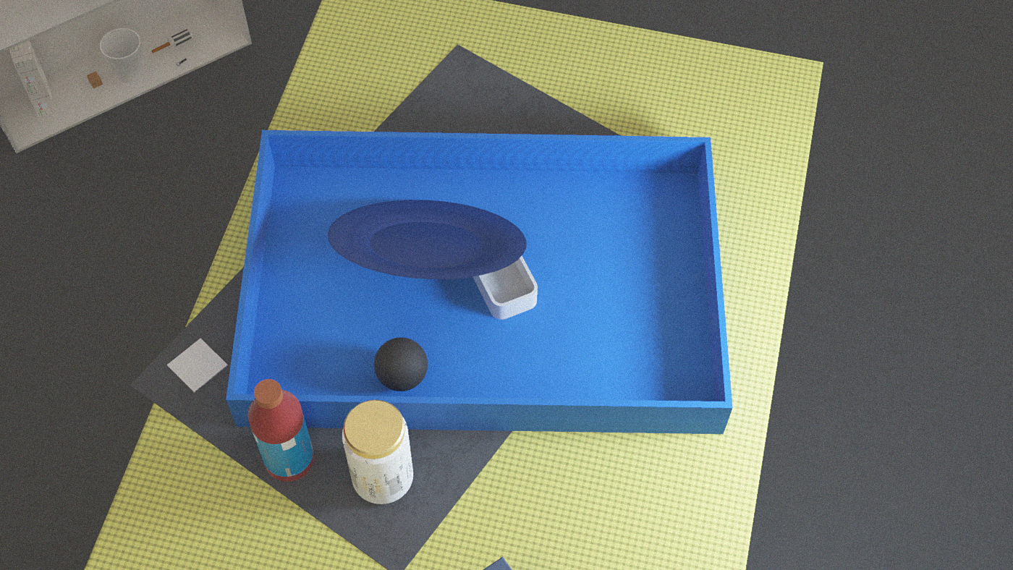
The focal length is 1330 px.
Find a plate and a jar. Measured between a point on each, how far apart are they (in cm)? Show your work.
Plate: at (427, 239), depth ≈ 171.8 cm
Jar: at (378, 451), depth ≈ 147.1 cm
Offset in the image plane ≈ 24.5 cm
Depth offset = 171.8 - 147.1 = 24.7 cm
Distance = sqrt(offset in the image plane^2 + depth offset^2) = sqrt(24.5^2 + 24.7^2) = 34.8 cm
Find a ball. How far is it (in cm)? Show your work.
Position in the image: (400, 364)
Edge pixels: (374, 364), (427, 364)
Apparent span = 427 - 374 = 53 px
Physical span ≈ 6.4 cm
Distance = focal length * physical span / apparent span = 1330 * 6.4 / 53 = 160.6 cm
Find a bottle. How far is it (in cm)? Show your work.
Position in the image: (280, 432)
Edge pixels: (255, 437), (305, 422)
Apparent span = sqrt((305 - 255)^2 + (437 - 422)^2) = 52 px
Physical span ≈ 5.8 cm
Distance = focal length * physical span / apparent span = 1330 * 5.8 / 52 = 148.3 cm
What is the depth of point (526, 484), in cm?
160.9
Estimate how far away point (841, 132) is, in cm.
287.5
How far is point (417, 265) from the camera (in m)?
1.645
